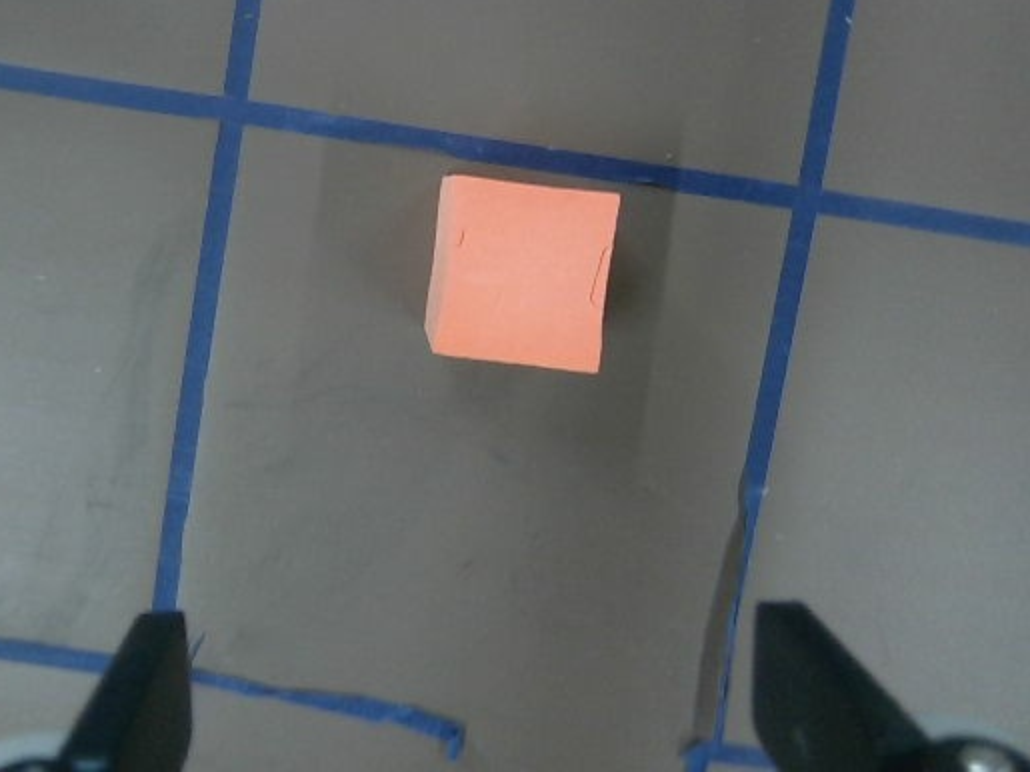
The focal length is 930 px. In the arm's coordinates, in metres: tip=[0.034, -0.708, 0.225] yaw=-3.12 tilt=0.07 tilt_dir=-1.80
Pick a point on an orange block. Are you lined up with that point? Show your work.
Orange block: pixel (525, 273)
Spot straight below the gripper: (421, 415)
Offset right in the image: about 0.035 m
Offset up in the image: about 0.058 m
Image right, in the arm's axes = (cos(yaw), sin(yaw)) = (cos(-3.12), sin(-3.12)) = (-1.000, -0.022)
Image up, in the arm's axes = (-sin(yaw), cos(yaw)) = (0.022, -1.000)
Move = offset right * image right + offset up * image up = 0.035 * (-1.000, -0.022) + 0.058 * (0.022, -1.000) = (-0.034, -0.059) m
Target = tip + move = (0.034, -0.708) + (-0.034, -0.059) = (0.000, -0.767) m
Length of the move = sqrt((-0.034)^2 + (-0.059)^2) = 0.068 m
Lined up (within 0.02 m)? 0.068 >= 0.02, so no
